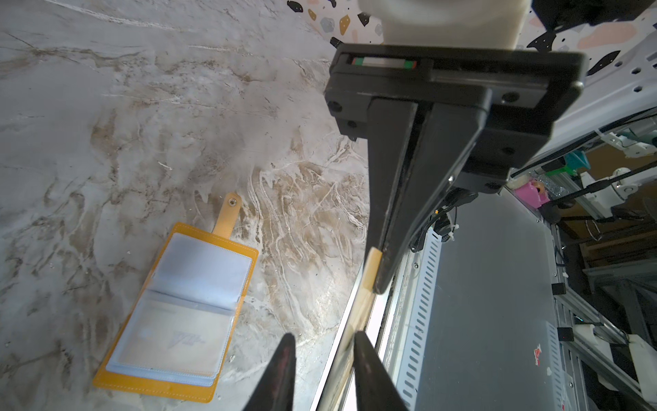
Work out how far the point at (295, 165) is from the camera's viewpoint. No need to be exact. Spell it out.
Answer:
thirty-nine centimetres
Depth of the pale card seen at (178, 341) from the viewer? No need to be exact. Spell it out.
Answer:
twenty-four centimetres
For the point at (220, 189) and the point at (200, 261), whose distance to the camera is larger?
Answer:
the point at (220, 189)
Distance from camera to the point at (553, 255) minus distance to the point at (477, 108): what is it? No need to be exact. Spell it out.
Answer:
fifty-nine centimetres
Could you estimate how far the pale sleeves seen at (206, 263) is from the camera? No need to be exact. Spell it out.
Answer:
twenty-eight centimetres
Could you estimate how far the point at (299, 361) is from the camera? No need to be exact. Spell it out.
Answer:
twenty-nine centimetres
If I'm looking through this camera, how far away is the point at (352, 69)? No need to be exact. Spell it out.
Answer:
eleven centimetres
